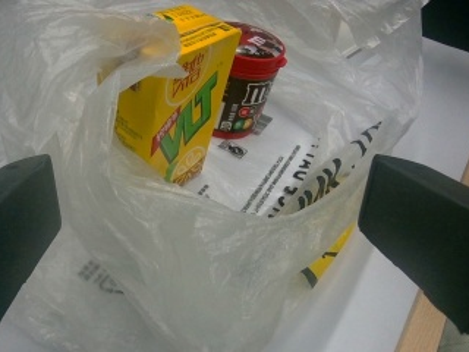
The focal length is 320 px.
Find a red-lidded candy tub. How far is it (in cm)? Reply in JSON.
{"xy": [251, 81], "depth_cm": 23.4}
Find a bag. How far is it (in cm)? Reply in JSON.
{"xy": [207, 279], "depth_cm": 10.1}
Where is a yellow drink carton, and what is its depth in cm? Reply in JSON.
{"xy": [178, 110], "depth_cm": 16.5}
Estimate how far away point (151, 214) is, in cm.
9.1
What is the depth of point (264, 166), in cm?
25.9
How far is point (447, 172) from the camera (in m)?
0.30
